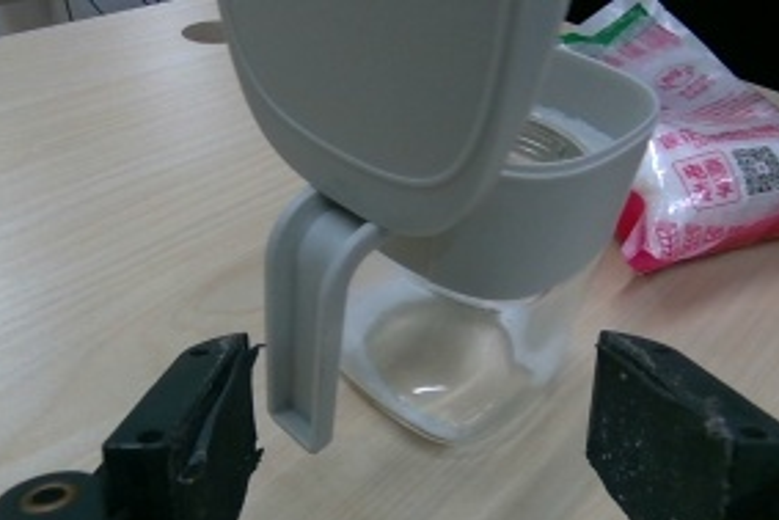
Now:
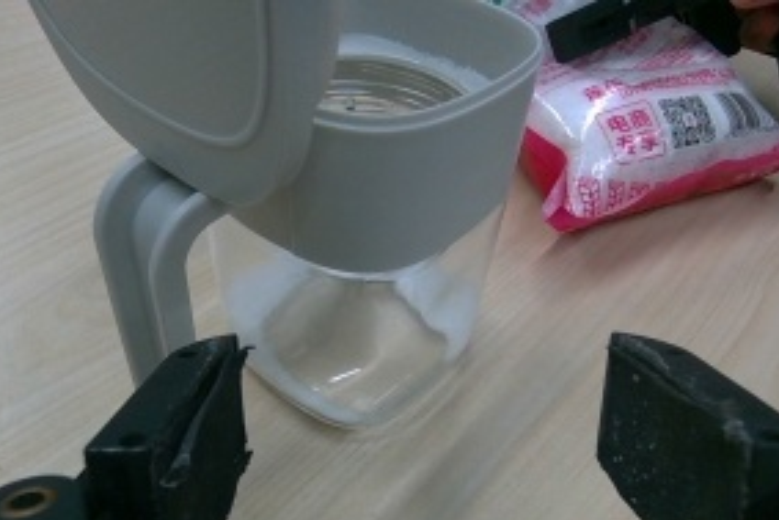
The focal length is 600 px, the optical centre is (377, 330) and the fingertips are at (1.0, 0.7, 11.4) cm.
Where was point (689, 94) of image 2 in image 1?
[759, 145]
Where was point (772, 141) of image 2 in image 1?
out of view
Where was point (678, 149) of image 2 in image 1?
[752, 196]
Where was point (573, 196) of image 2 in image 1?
[652, 239]
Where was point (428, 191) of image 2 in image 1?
[557, 231]
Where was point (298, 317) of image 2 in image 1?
[400, 337]
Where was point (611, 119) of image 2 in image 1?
[687, 167]
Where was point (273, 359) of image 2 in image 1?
[377, 375]
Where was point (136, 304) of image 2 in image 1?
[287, 322]
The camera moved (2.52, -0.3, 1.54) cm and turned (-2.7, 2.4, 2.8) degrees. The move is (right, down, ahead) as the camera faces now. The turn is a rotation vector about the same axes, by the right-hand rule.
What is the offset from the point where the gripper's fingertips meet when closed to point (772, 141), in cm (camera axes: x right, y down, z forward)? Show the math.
Match in image 1: out of view, so can't triangulate
Depth ≈ 26.3 cm
Right of the camera ≈ 17.5 cm
Down from the camera ≈ -8.4 cm
From the fingertips = (right, down, depth) - fingertips = (17.5, -8.4, 26.3) - (1.0, 0.7, 11.4) = (16.5, -9.1, 14.9) cm
Between the fingers? no
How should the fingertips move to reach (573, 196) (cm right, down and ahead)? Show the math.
Match in image 1: (652, 239)
Lens distortion: small
With the camera's turn undone = (652, 239) rotated by (2.7, -2.4, -2.8) degrees = (619, 199)
Parallax in x = 619 - 573 = 46 px
Pixels from centre = 619 - 377 = 242 px
Depth = (focal length * move right - pixels from centre * move ahead) / parallax = (600 * 2.52 - 242 * 1.54) / 46 = (1512 - 372.68) / 46 = 1139.32 / 46 = 24.8 cm
Right of the camera = (x - centre x) * depth / focal length = (573 - 377) * 24.8 / 600 = 8.1 cm
Down from the camera = (y - centre y) * depth / focal length = (196 - 330) * 24.8 / 600 = -5.5 cm
From the fingertips = (right, down, depth) - fingertips = (8.1, -5.5, 24.8) - (1.0, 0.7, 11.4) = (7.1, -6.2, 13.4) cm
Between the fingers? no
